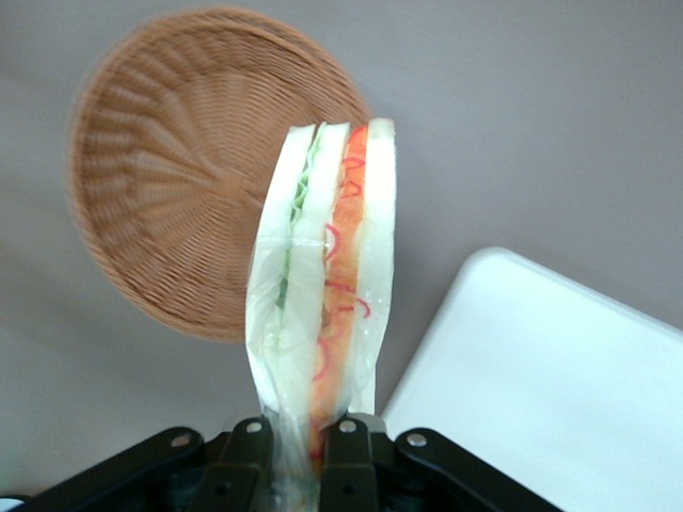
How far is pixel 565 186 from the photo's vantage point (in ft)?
1.29

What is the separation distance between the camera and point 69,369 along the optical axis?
0.49m

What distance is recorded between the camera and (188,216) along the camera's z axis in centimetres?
41.9

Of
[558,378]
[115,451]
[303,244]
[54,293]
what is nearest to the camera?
[303,244]

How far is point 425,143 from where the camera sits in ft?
1.30

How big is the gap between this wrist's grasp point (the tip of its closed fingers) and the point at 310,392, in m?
0.04

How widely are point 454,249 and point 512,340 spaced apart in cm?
11.6

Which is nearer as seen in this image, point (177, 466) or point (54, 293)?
point (177, 466)

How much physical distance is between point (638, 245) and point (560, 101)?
159 mm

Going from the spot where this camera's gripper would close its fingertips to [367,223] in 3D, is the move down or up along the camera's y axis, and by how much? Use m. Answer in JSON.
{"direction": "up", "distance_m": 0.066}

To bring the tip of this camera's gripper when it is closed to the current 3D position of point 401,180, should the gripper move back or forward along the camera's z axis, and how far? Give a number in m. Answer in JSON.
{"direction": "forward", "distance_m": 0.243}

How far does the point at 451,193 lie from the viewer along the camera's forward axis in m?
0.40

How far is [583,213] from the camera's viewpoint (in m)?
0.40

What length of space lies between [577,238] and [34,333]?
60.4 centimetres

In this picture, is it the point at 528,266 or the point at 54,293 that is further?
the point at 54,293

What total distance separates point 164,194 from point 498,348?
37.8 cm

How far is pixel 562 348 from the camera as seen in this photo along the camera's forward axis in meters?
0.43

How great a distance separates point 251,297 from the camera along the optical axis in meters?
0.14

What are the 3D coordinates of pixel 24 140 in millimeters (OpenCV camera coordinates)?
(-336, -127, 432)

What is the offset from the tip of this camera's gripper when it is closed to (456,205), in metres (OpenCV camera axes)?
(0.122, -0.108, 0.243)

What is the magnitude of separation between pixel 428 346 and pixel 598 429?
0.672 ft

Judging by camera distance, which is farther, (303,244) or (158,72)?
(158,72)

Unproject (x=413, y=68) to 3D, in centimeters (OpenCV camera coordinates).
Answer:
(6.4, -17.9, 38.3)

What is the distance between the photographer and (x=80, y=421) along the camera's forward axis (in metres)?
0.50

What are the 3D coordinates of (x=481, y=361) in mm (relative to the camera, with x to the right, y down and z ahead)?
(145, 105, 437)

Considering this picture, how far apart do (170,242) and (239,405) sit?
0.661 feet

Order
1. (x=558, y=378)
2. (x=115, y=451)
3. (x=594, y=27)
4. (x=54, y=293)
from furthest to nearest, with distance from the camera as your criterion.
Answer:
(x=115, y=451) → (x=54, y=293) → (x=558, y=378) → (x=594, y=27)
